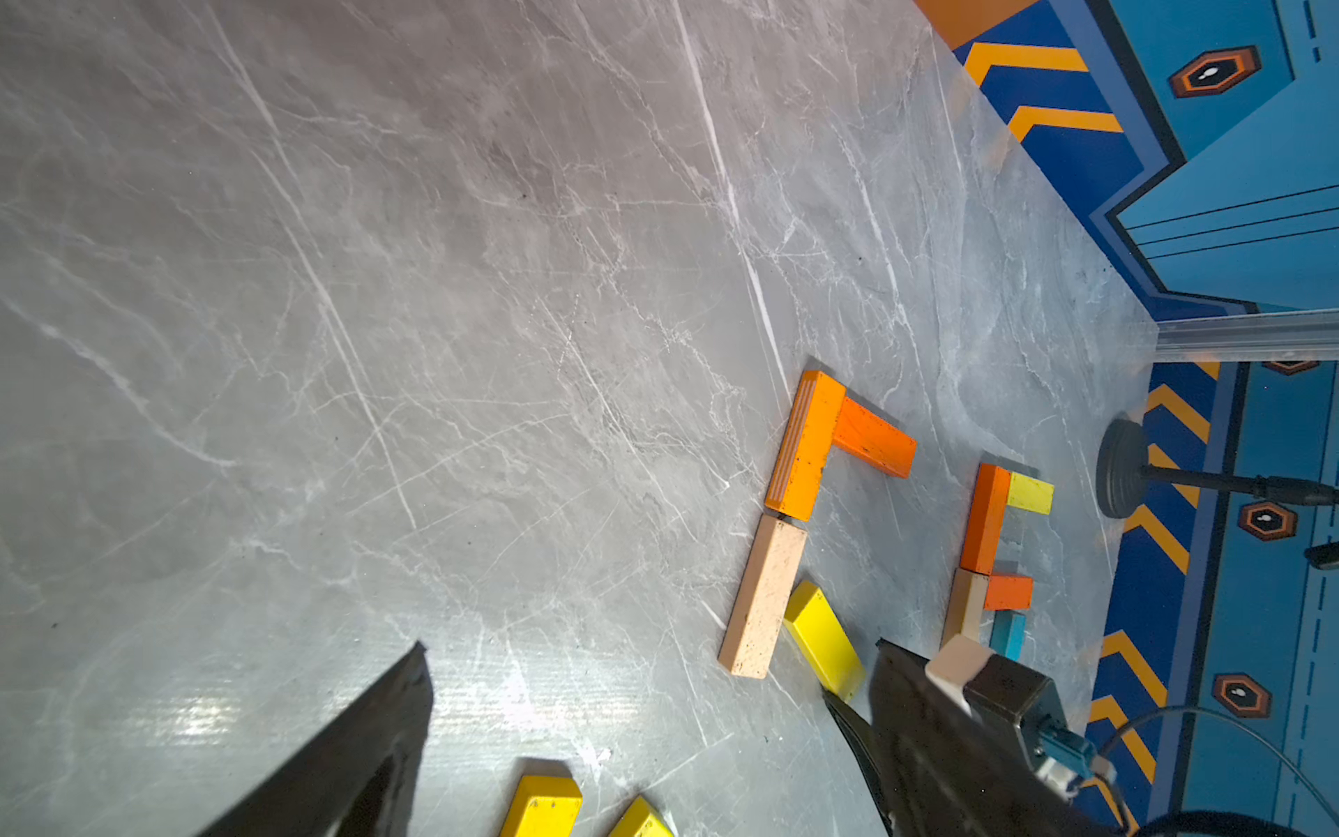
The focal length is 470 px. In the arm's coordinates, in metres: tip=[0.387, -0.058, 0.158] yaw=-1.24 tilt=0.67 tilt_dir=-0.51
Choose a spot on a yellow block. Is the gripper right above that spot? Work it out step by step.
Yellow block: pixel (546, 803)
Going straight down, the gripper lands at: (501, 517)
Offset right in the picture ≈ 0.016 m
Offset up in the picture ≈ -0.127 m
Picture right, in the arm's axes = (cos(yaw), sin(yaw)) = (cos(-1.24), sin(-1.24)) = (0.325, -0.946)
Picture up, in the arm's axes = (-sin(yaw), cos(yaw)) = (0.946, 0.325)
Move = offset right × picture right + offset up × picture up = 0.016 × (0.325, -0.946) + (-0.127) × (0.946, 0.325) = (-0.115, -0.056) m
Goal = tip + move = (0.387, -0.058) + (-0.115, -0.056) = (0.272, -0.114) m
Length of the move = √((-0.115)² + (-0.056)²) = 0.128 m
Lined up (within 0.02 m)? 0.128 ≥ 0.02, so no
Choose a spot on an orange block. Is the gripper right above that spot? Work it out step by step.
Orange block: pixel (992, 478)
Going straight down, the gripper lands at: (501, 517)
Offset right in the picture ≈ 0.418 m
Offset up in the picture ≈ -0.021 m (measured in the arm's xy plane; from this camera angle, the point appears above the landing spot)
Picture right, in the arm's axes = (cos(yaw), sin(yaw)) = (cos(-1.24), sin(-1.24)) = (0.325, -0.946)
Picture up, in the arm's axes = (-sin(yaw), cos(yaw)) = (0.946, 0.325)
Move = offset right × picture right + offset up × picture up = 0.418 × (0.325, -0.946) + (-0.021) × (0.946, 0.325) = (0.116, -0.402) m
Goal = tip + move = (0.387, -0.058) + (0.116, -0.402) = (0.503, -0.460) m
Length of the move = √(0.116² + (-0.402)²) = 0.418 m
Lined up (within 0.02 m)? 0.418 ≥ 0.02, so no
